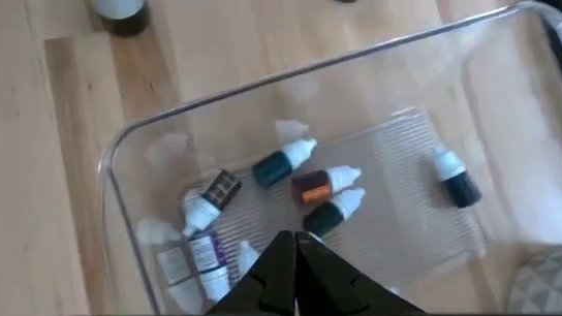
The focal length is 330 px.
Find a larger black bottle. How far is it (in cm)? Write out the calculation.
Location: (133, 20)
Endpoints: (101, 18), (148, 18)
Apparent size = 148 − 101 = 47 px
Real size ≈ 3.1 cm
Depth = focal length × real size ÷ apparent size = 330 × 3.1 ÷ 47 = 21.8 cm
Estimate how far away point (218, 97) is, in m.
0.244
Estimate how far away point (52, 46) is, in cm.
23.3
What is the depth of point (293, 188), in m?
0.237
